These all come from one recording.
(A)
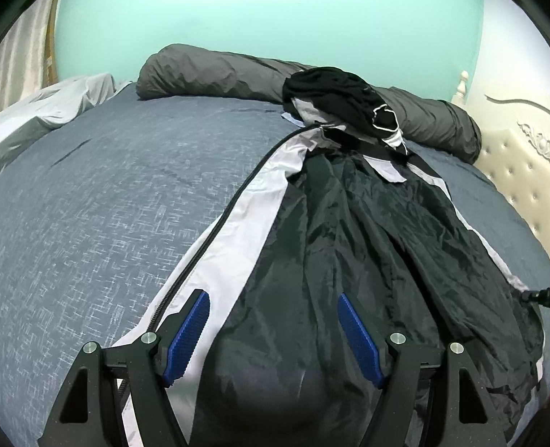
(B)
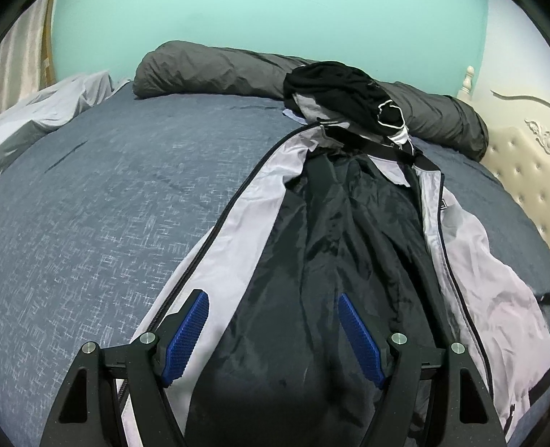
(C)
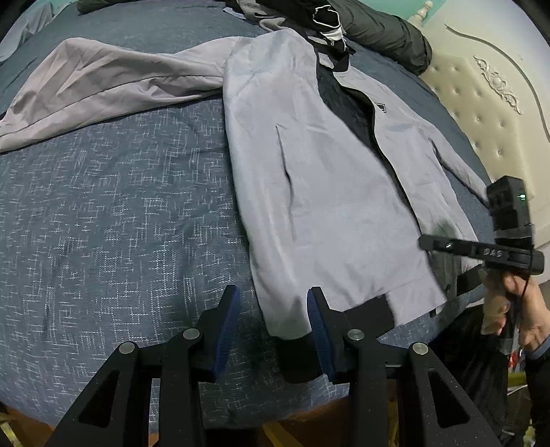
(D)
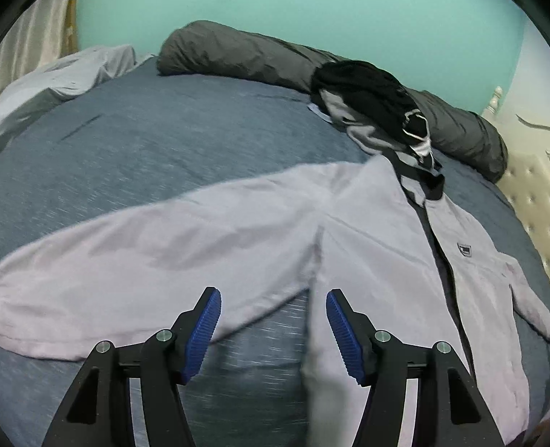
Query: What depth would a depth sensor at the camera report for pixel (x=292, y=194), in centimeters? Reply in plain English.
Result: 27 centimeters.
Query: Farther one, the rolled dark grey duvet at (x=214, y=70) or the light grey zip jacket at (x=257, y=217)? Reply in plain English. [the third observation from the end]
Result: Looks like the rolled dark grey duvet.
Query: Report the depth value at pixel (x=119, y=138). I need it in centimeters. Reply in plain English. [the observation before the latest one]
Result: The camera is 19 centimeters from pixel (x=119, y=138).
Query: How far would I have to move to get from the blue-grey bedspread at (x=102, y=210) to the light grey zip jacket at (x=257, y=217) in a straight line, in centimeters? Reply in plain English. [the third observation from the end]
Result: ~23 centimeters
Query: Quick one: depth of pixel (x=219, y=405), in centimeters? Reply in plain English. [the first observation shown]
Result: Depth: 11 centimeters.
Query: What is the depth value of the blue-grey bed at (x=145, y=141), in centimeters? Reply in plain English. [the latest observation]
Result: Roughly 34 centimeters from the viewpoint.
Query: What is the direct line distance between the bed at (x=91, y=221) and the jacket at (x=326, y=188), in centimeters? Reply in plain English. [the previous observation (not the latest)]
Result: That's roughly 25 centimeters.
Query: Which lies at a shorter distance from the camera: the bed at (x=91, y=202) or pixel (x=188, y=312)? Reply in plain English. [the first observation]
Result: That would be pixel (x=188, y=312).
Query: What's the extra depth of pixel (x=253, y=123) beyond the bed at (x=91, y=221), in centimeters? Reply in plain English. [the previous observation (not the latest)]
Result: Roughly 9 centimeters.
